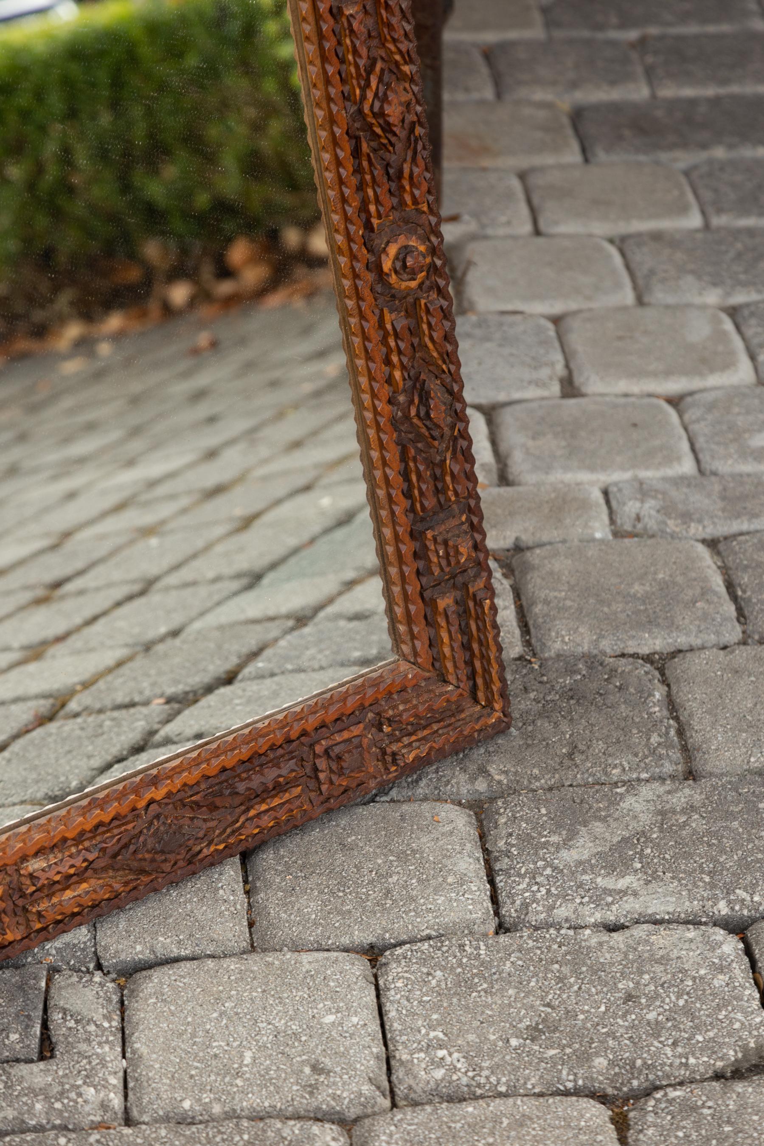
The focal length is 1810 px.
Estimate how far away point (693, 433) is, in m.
1.494
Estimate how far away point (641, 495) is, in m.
1.402
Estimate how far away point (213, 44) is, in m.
1.031
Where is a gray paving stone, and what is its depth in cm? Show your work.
Position in the image: (563, 735)
Opposite edges: (382, 796), (666, 703)
Size in the image = sqrt((666 - 382)^2 + (796 - 703)^2) = 299 px
Real size ≈ 19.0 cm
Distance = focal length * real size / size in the image = 1810 * 19.0 / 299 = 115.0 cm
